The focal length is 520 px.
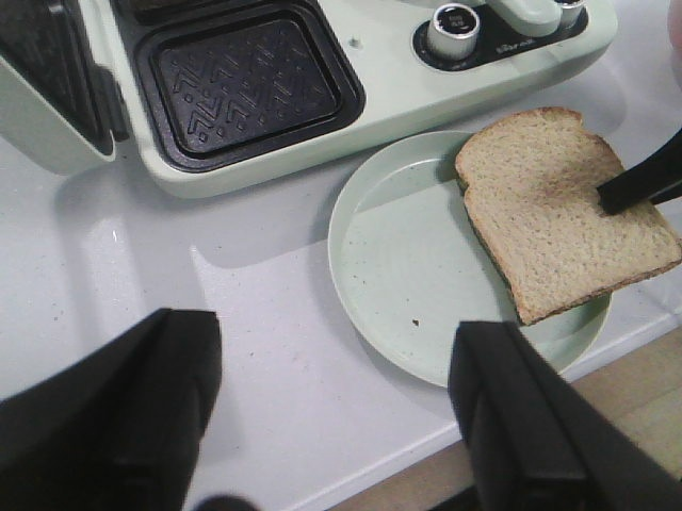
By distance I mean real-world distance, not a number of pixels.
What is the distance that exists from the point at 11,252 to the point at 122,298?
0.08 m

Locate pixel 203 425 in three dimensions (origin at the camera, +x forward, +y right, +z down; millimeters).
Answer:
(106, -28, 38)

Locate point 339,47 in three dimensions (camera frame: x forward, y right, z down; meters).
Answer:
(0.367, -0.002, -0.130)

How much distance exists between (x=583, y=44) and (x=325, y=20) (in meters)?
0.19

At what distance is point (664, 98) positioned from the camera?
1.428ft

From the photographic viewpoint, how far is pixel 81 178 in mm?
383

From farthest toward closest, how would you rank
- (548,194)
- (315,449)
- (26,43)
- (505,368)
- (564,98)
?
(564,98), (548,194), (315,449), (26,43), (505,368)

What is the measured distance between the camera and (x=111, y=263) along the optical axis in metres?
0.36

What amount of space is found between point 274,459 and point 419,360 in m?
0.10

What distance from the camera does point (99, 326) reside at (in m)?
0.34

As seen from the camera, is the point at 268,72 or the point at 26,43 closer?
the point at 26,43

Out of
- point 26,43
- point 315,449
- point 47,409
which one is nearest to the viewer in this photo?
point 47,409

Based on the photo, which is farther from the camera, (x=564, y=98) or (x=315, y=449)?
(x=564, y=98)

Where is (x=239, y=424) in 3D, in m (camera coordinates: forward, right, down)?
(0.316, -0.061, 0.114)

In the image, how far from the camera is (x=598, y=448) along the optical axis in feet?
0.25

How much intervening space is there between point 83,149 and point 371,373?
20.7 centimetres

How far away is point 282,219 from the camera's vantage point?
376mm

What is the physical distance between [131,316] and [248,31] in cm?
21.3

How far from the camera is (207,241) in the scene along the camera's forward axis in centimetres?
36.7

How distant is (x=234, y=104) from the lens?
347 millimetres

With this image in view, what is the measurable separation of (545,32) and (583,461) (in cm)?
32.2

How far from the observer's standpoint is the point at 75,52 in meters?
0.29

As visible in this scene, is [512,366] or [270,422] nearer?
[512,366]
